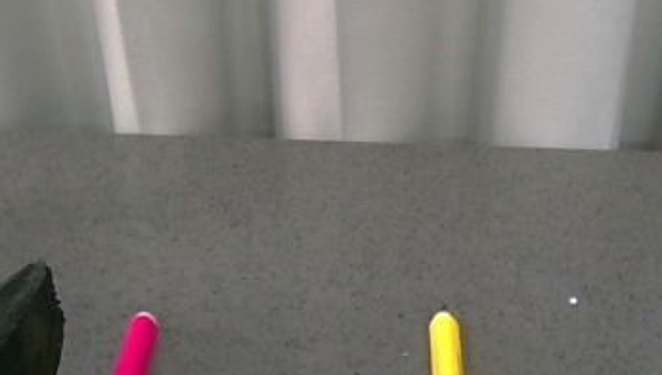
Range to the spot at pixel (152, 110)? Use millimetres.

approx. 576 millimetres

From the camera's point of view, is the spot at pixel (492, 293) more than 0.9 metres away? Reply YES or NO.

NO

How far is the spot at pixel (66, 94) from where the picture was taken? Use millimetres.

approx. 600 millimetres

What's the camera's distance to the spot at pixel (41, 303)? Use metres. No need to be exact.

approx. 0.09 metres

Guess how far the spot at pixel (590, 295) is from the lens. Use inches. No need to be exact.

approx. 17 inches

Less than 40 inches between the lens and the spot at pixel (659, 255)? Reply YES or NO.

YES

